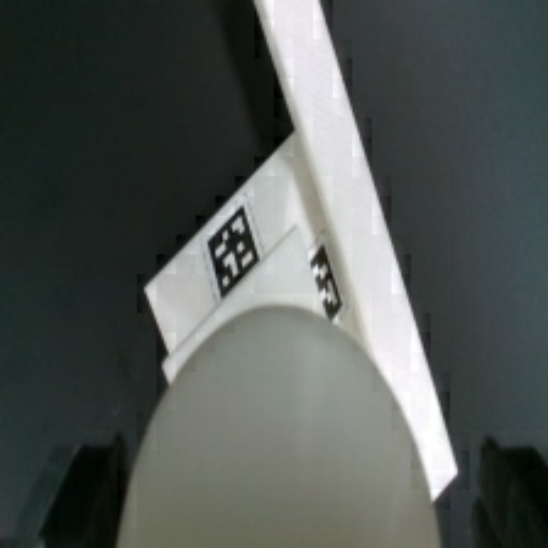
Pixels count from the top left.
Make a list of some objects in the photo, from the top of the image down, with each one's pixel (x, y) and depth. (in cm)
- long white bar: [297, 35], 16.0 cm
- white block: [285, 277], 13.7 cm

